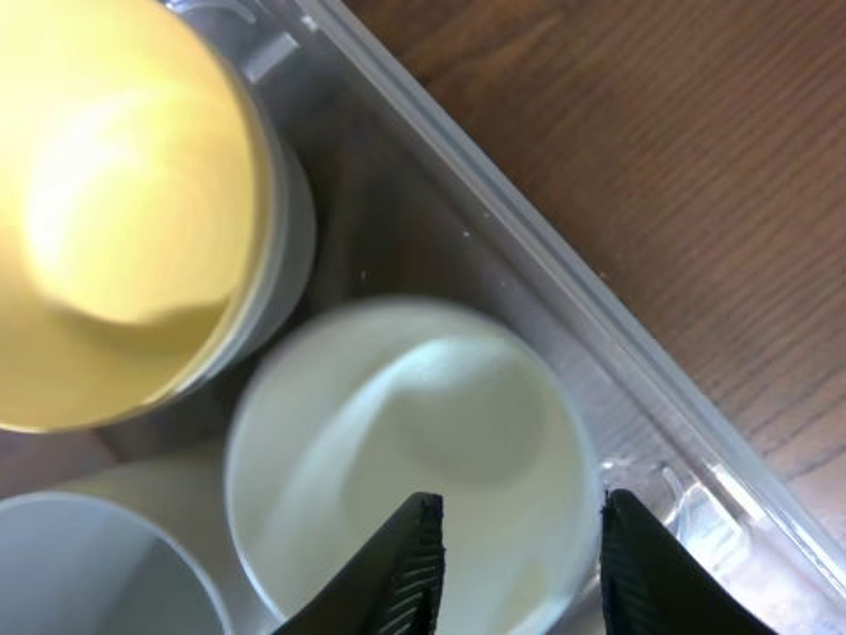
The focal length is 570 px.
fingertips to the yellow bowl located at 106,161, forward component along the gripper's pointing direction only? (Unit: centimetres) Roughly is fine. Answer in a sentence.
Depth-wise, along the approach, the yellow bowl located at 106,161 lies in front of the fingers by 12 centimetres.
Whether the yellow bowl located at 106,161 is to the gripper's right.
nope
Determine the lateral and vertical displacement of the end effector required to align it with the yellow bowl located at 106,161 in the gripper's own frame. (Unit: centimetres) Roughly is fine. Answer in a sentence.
The alignment correction needed for the yellow bowl located at 106,161 in the gripper frame is 14 centimetres to the left and 4 centimetres up.
